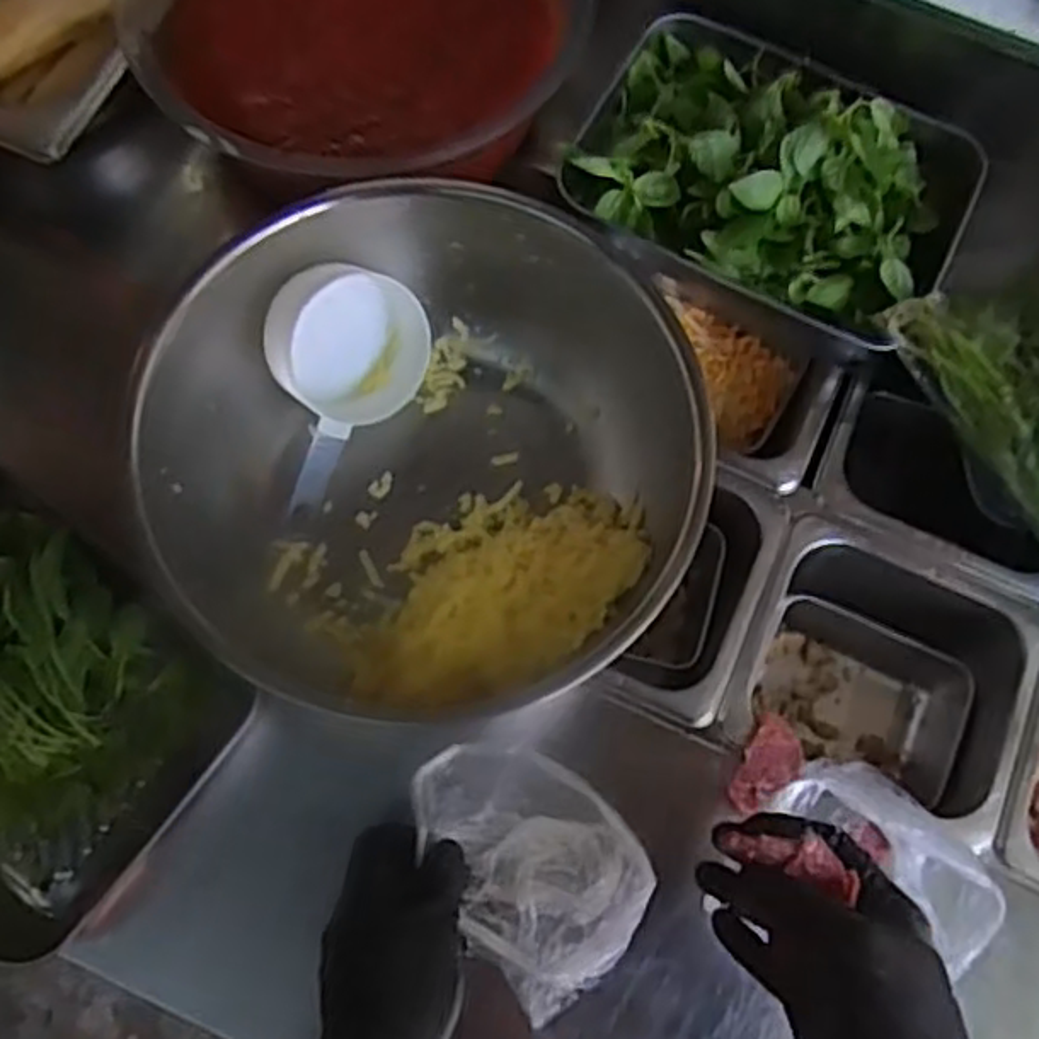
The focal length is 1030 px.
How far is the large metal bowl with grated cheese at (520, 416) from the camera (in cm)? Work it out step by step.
Opposite edges: (129, 449), (714, 449)
True size ≈ 33.9 cm
Apparent size = 714 - 129 = 585 px
Distance from the camera = focal length * true size / apparent size = 1030 * 33.9 / 585 = 59.7 cm
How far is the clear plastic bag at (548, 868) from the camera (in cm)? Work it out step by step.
Opposite edges: (442, 751), (611, 969)
True size ≈ 15.4 cm
Apparent size = sqrt((611 - 442)^2 + (969 - 751)^2) = 276 px
Distance from the camera = focal length * true size / apparent size = 1030 * 15.4 / 276 = 57.5 cm
